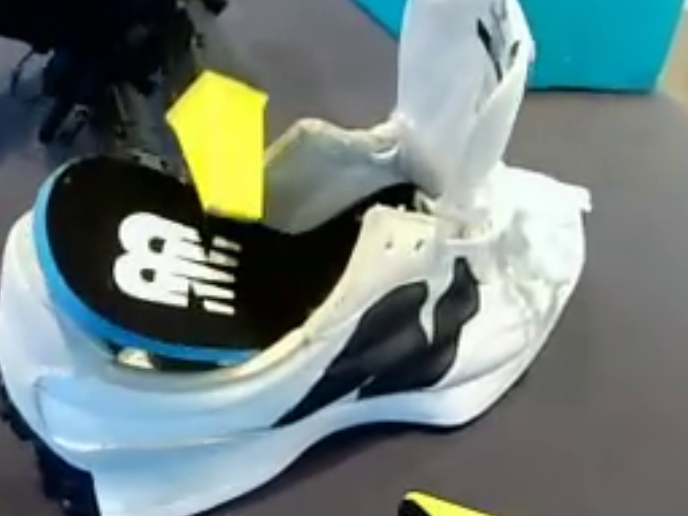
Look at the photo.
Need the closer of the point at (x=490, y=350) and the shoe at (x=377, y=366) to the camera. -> shoe at (x=377, y=366)
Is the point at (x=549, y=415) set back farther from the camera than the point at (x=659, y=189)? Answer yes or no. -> No
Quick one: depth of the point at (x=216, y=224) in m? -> 0.163
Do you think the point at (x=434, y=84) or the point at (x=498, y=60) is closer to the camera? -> point at (x=498, y=60)
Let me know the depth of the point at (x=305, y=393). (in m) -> 0.181
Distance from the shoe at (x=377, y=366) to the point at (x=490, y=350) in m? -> 0.064
